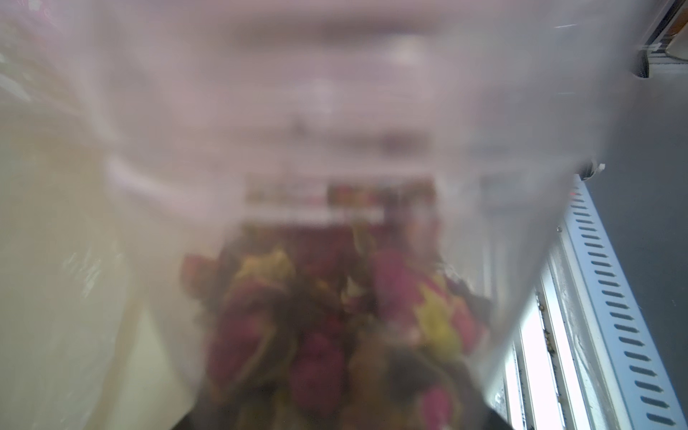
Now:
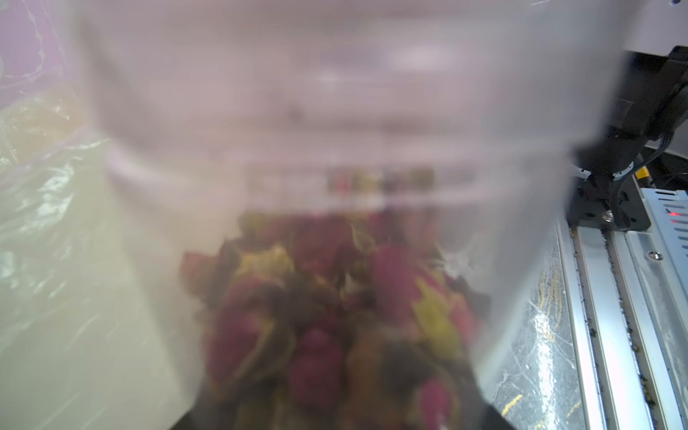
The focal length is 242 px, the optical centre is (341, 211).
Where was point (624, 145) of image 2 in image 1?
moved
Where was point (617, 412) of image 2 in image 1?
[527, 363]
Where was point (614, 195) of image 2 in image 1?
moved
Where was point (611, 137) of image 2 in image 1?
moved
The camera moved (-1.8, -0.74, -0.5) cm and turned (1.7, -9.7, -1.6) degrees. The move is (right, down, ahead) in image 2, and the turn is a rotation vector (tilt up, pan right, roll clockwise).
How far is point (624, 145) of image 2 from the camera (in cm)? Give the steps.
In image 1: it moved, so can't triangulate
Estimated depth: about 27.5 cm
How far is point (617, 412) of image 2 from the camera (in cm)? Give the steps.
In image 1: (527, 363)
Lens distortion: small, but non-square pixels can throw off triangulation
Estimated depth: about 20.0 cm
